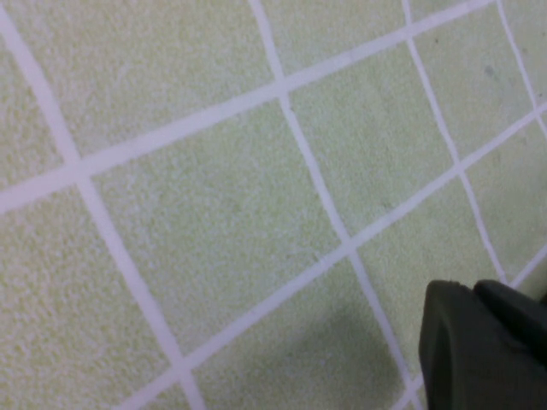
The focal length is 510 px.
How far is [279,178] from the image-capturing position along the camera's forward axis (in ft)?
0.378

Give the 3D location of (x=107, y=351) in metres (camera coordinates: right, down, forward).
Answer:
(-0.029, 0.025, 0.093)

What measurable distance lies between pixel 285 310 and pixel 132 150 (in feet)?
0.153

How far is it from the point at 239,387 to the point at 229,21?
0.078 m

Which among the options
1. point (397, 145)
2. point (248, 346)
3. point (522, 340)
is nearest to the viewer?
point (522, 340)

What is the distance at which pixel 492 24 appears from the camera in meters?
0.161

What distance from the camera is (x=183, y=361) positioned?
100 mm

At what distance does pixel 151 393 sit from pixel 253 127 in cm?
5.8

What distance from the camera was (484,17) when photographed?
0.523ft

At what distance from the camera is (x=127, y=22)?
101mm

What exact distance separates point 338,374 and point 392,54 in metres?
0.083

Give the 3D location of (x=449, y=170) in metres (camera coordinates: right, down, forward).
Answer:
(0.050, -0.012, 0.144)

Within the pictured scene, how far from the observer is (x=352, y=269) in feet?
0.403

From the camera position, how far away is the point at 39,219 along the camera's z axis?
0.292ft

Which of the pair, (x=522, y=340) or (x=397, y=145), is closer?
(x=522, y=340)

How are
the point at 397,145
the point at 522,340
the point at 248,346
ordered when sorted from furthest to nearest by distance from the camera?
the point at 397,145 > the point at 248,346 > the point at 522,340

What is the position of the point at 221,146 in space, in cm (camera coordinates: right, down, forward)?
(-1.0, -1.4, 10.9)

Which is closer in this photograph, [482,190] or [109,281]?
[109,281]

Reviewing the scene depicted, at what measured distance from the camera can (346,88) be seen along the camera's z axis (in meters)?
0.128

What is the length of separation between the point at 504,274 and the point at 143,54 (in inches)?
4.58

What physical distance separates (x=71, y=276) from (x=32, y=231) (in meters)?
0.010

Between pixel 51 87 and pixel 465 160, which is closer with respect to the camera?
pixel 51 87

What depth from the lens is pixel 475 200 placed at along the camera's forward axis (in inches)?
5.82
